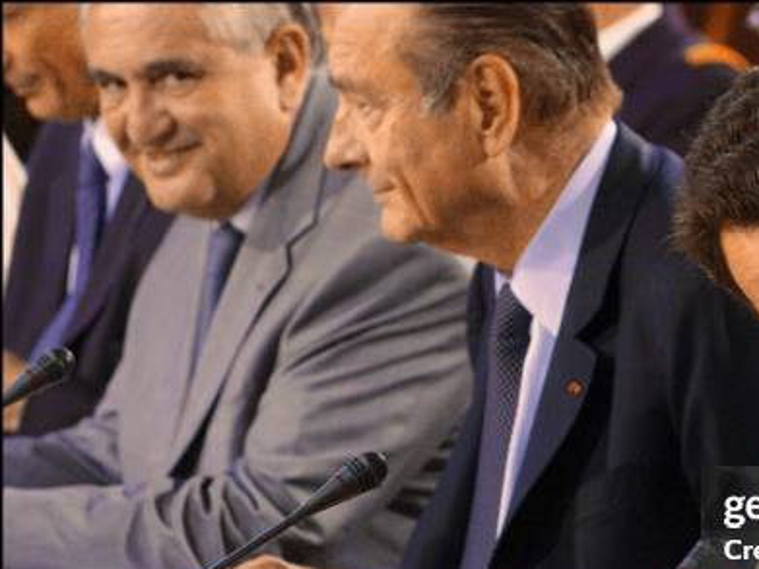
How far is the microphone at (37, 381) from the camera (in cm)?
569.5
